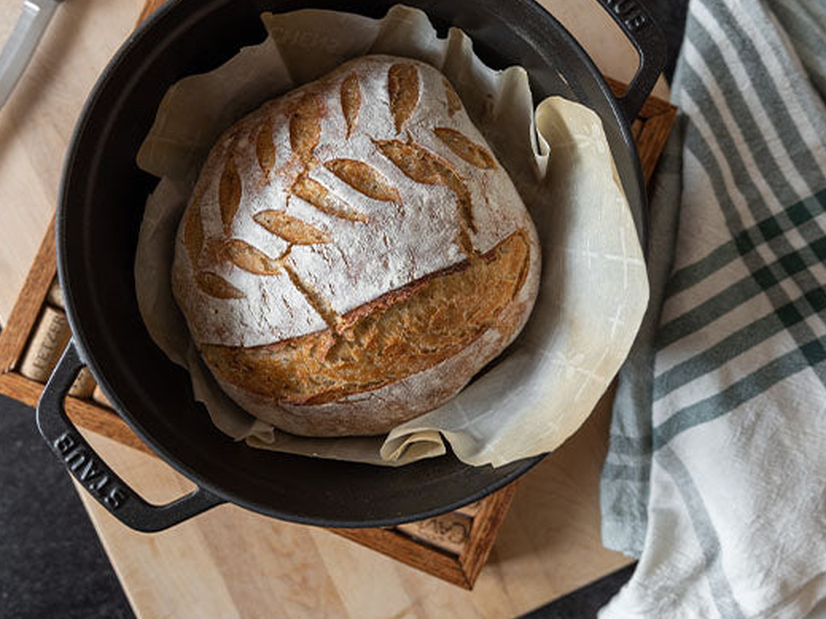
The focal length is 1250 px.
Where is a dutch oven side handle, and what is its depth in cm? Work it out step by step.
Position in the image: (97, 468)
Opposite edges: (42, 392), (166, 529)
Apparent size = sqrt((166 - 42)^2 + (529 - 392)^2) = 185 px
Real size ≈ 7.9 cm
Depth = focal length * real size / apparent size = 1250 * 7.9 / 185 = 53.4 cm
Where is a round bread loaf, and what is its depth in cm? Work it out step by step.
Position in the image: (354, 253)
Opposite edges: (268, 419), (446, 78)
Apparent size = sqrt((446 - 268)^2 + (419 - 78)^2) = 385 px
Real size ≈ 17.2 cm
Depth = focal length * real size / apparent size = 1250 * 17.2 / 385 = 55.8 cm
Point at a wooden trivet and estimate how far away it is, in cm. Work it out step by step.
Position in the image: (88, 404)
Opposite edges: (140, 13), (465, 586)
Apparent size = sqrt((465 - 140)^2 + (586 - 13)^2) = 659 px
Real size ≈ 33.4 cm
Depth = focal length * real size / apparent size = 1250 * 33.4 / 659 = 63.4 cm
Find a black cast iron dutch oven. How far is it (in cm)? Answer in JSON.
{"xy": [123, 204], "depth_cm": 56.9}
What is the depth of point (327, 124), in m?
0.564
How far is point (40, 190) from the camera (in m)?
0.664
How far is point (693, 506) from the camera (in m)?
0.656
